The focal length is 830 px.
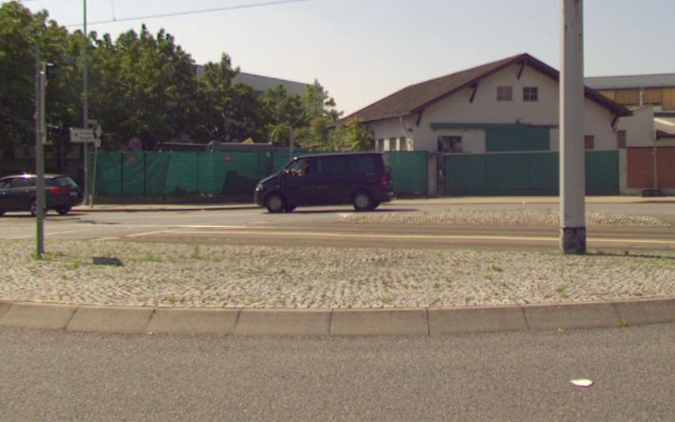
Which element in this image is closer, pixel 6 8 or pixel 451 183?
pixel 451 183

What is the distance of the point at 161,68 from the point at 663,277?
166ft

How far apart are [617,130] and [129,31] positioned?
36.0 m

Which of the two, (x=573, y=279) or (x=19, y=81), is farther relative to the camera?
(x=19, y=81)

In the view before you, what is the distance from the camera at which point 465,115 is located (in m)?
46.2

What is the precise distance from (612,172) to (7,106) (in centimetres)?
3684

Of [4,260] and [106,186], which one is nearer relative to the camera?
[4,260]

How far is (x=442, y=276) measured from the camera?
8.70m

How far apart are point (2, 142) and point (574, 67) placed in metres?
43.5

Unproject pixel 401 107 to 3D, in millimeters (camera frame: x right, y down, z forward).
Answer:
(3882, -6020, 49311)

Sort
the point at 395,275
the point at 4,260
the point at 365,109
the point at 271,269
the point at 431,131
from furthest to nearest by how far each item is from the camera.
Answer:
the point at 365,109
the point at 431,131
the point at 4,260
the point at 271,269
the point at 395,275

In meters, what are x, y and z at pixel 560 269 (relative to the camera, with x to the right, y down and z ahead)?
(2.46, 0.62, 9.04)

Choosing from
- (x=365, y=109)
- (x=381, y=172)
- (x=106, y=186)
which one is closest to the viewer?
(x=381, y=172)

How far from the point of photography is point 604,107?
48150mm

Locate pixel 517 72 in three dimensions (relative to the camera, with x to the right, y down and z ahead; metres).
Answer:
(10.40, -7.73, 46.80)

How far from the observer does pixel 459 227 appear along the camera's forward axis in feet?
63.9

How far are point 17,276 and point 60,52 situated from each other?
44.7 m

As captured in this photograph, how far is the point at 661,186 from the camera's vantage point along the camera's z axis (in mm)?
32324

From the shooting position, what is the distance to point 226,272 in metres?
9.35

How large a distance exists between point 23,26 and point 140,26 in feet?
51.0

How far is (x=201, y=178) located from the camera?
35119 mm

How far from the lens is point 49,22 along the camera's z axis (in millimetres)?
55266

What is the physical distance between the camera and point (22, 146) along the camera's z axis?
57.6m
